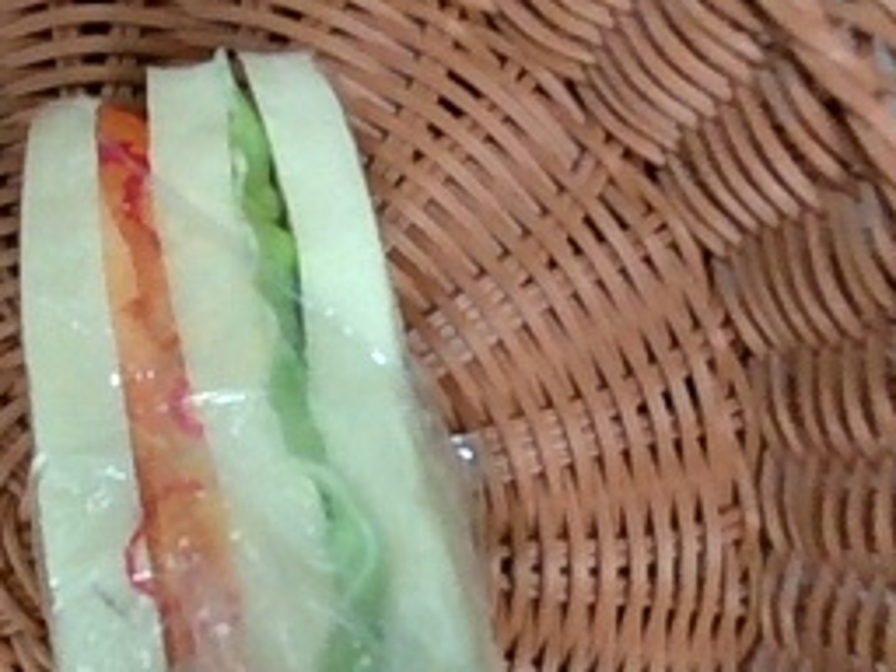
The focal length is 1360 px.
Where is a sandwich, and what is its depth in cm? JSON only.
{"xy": [257, 554], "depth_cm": 15.7}
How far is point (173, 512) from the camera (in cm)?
15.9
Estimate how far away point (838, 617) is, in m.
0.220
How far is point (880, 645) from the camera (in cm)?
21.4
